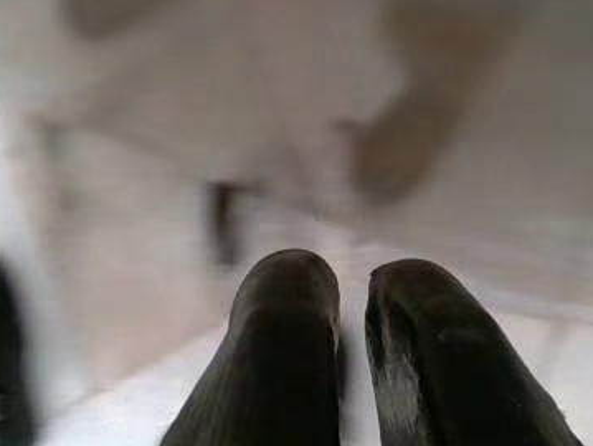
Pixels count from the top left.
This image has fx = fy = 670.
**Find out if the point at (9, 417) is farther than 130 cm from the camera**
No.

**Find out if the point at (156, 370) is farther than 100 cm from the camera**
No.

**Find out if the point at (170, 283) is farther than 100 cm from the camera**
No.

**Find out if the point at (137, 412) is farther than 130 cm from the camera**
No.

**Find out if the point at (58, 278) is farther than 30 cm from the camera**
Yes.

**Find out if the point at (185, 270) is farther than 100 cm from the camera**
No.

